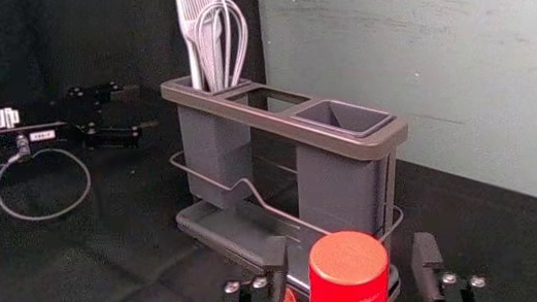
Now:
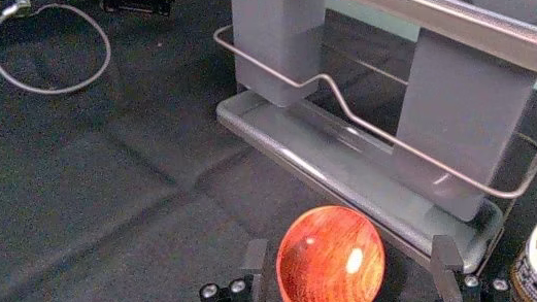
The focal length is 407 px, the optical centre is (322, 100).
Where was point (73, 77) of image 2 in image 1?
[61, 204]
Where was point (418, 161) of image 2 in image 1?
[315, 233]
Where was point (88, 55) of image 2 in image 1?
[72, 185]
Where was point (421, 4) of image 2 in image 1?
[287, 124]
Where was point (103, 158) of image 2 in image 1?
[83, 267]
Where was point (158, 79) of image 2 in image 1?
[130, 200]
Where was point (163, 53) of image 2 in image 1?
[135, 177]
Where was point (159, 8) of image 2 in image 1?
[129, 143]
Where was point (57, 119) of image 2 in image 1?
[45, 241]
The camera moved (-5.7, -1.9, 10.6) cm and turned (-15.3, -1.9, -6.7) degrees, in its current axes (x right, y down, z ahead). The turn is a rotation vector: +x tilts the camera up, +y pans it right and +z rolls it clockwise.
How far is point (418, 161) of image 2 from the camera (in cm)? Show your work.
Match in image 1: (315, 233)
Lens distortion: small
Without the rotation = (315, 233) rotated by (15.3, 1.9, 6.7) degrees = (320, 119)
Shift in x = 320 - 418 = -98 px
Pixels from centre = 320 - 322 = -2 px
Depth = (focal length * move right - pixels from centre * move ahead) / shift = (407 * (-5.7) - (-2) * 10.6) / (-98) = (-2319.9 - (-21.2)) / (-98) = -2298.7 / (-98) = 23.5 cm
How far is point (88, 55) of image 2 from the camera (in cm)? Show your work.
Match in image 1: (72, 185)
Lens distortion: small
Without the rotation = (72, 185) rotated by (15.3, 1.9, 6.7) degrees = (91, 47)
Shift in y = 47 - 55 = -8 px, too small to triangulate
Depth by eye ~ 42.6 cm
